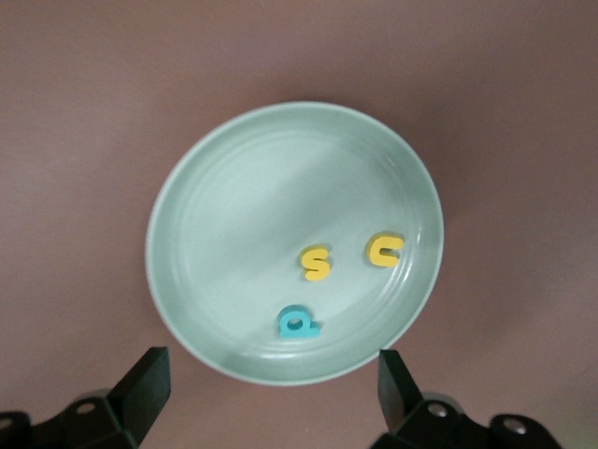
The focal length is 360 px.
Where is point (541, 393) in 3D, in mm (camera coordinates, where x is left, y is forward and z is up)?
(-237, 354, -165)

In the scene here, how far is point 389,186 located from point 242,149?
0.103m

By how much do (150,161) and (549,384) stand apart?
16.22 inches

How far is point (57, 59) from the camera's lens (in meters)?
0.205

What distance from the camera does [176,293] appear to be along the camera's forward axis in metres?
0.239

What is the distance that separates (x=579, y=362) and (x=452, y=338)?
5.80 inches

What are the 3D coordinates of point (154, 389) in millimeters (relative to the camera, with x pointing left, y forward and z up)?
(55, 134, -61)

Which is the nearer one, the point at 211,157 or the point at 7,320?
the point at 211,157

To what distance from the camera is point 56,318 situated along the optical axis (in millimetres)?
251

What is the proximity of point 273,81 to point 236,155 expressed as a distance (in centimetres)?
5.2

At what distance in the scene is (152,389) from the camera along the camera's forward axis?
0.433ft

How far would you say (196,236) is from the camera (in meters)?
0.241

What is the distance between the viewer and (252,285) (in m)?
0.262

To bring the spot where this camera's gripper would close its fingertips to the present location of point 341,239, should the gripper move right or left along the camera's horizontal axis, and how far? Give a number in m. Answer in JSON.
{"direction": "right", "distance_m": 0.040}

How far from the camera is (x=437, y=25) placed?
0.234m

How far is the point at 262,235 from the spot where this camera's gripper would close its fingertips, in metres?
0.105

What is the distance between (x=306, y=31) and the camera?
22.3 centimetres

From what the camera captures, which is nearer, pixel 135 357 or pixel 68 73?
pixel 68 73

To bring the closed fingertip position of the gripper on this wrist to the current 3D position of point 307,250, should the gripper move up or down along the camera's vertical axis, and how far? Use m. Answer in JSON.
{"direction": "up", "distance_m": 0.042}

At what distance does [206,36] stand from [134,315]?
194 millimetres

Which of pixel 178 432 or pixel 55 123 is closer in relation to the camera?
pixel 55 123

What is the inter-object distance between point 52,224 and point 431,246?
0.840 ft

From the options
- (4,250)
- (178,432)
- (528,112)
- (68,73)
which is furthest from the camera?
(178,432)

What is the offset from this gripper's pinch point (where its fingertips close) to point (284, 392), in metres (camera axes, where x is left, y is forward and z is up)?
(0.003, 0.139, -0.080)

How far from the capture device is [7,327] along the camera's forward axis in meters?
0.247

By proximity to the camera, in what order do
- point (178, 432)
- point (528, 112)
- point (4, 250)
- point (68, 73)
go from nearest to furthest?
point (68, 73) < point (4, 250) < point (528, 112) < point (178, 432)

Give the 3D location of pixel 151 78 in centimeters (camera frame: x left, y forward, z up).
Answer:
(9.0, 21.6, 8.9)
